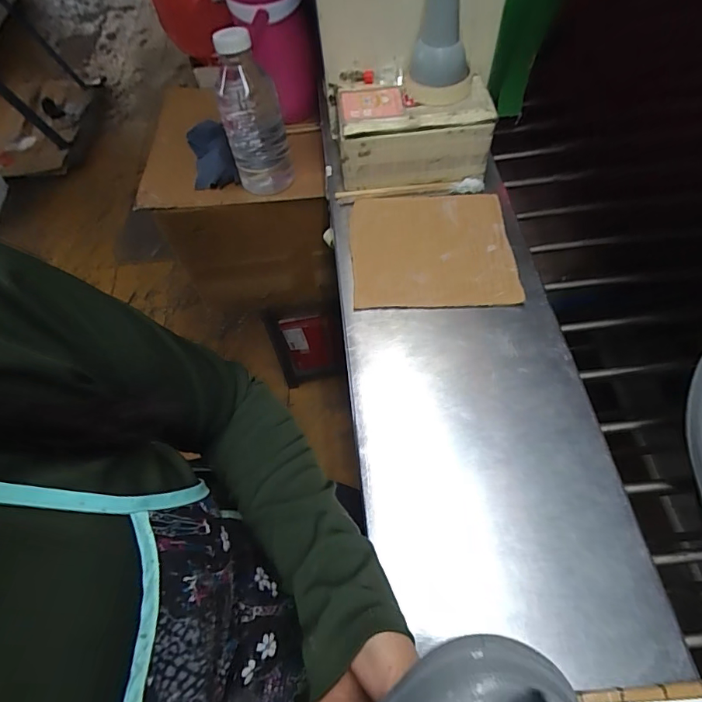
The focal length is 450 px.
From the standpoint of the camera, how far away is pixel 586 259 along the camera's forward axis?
2.350 ft

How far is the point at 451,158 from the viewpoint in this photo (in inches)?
23.20

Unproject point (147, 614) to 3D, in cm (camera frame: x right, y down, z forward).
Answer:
(-9.3, 12.1, 20.8)

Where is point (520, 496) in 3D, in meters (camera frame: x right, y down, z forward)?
(0.153, 0.132, 0.409)

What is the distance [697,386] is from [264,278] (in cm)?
72.0

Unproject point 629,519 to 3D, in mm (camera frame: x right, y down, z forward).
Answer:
(243, 148, 396)

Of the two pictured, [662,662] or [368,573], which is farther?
[662,662]

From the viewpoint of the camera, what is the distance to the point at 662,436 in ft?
2.341

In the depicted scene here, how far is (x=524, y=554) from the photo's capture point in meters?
0.386

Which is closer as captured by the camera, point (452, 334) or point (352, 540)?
point (352, 540)

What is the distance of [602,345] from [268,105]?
68.0 centimetres

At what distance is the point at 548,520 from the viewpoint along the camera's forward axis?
1.305 feet

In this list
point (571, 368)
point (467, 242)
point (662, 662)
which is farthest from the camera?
point (467, 242)

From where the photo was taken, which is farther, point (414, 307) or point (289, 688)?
point (414, 307)

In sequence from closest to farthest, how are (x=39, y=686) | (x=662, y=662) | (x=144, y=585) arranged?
1. (x=39, y=686)
2. (x=144, y=585)
3. (x=662, y=662)

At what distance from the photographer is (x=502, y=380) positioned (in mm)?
467

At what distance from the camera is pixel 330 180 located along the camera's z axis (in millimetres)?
663

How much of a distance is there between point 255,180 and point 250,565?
0.576 meters

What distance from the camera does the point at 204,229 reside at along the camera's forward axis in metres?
0.785

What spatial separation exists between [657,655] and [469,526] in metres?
0.160

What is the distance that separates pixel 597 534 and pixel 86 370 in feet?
1.341

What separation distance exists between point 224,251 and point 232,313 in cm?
21.9

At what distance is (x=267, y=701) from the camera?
34.2cm
